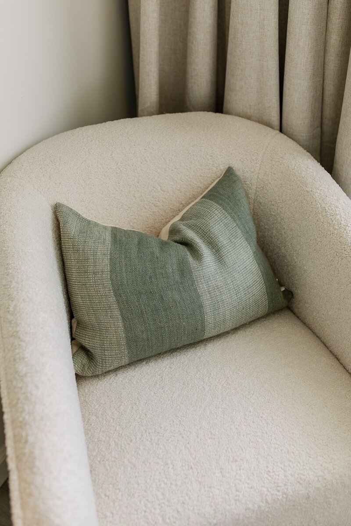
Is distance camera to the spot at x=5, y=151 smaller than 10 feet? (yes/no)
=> Yes.
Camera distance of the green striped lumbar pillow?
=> 5.8 feet.
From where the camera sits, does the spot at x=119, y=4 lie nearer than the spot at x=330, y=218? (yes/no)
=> No.
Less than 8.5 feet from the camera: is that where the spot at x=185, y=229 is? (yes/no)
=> Yes.
